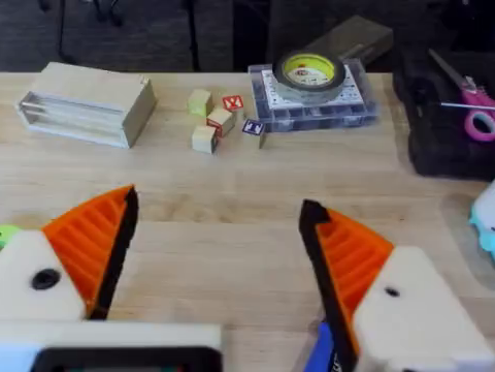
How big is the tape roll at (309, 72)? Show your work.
Real span: about 10.5 cm
Edge pixels: (274, 71), (342, 82)
Span in the image = sqrt((342 - 274)^2 + (82 - 71)^2) = 69 px
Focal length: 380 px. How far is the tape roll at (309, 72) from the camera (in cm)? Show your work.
Depth = focal length * real span / span in the image = 380 * 10.5 / 69 = 57.8 cm
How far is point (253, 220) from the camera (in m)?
0.506
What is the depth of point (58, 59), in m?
2.253
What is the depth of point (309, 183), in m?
0.538
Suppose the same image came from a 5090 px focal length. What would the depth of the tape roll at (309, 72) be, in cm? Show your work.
Depth = focal length * real span / span in the image = 5090 * 10.5 / 69 = 774.6 cm
